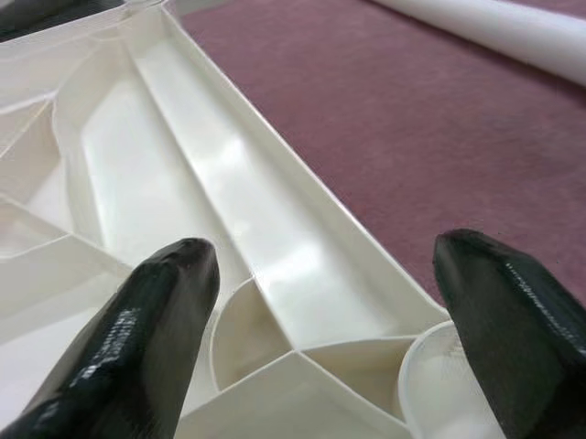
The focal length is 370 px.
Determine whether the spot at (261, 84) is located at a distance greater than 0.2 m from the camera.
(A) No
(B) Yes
(B)
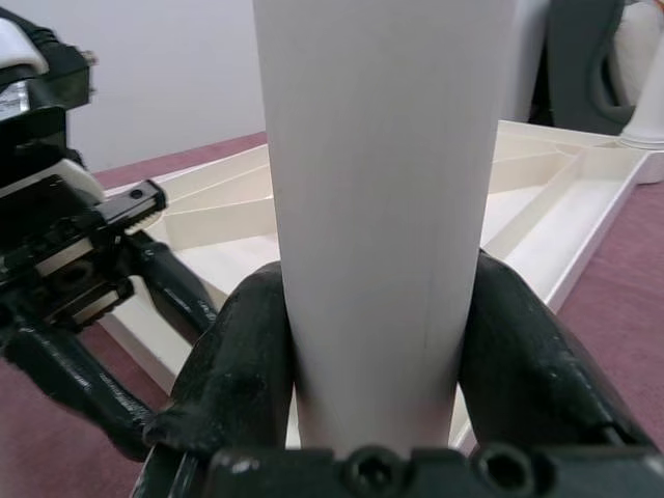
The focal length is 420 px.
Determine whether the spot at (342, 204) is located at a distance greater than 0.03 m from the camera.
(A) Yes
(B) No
(A)
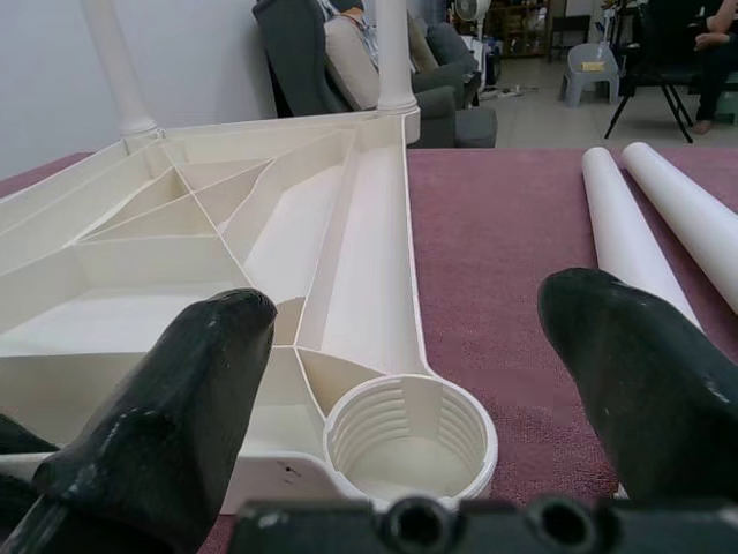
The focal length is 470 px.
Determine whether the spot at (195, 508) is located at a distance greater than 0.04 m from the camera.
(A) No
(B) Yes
(B)
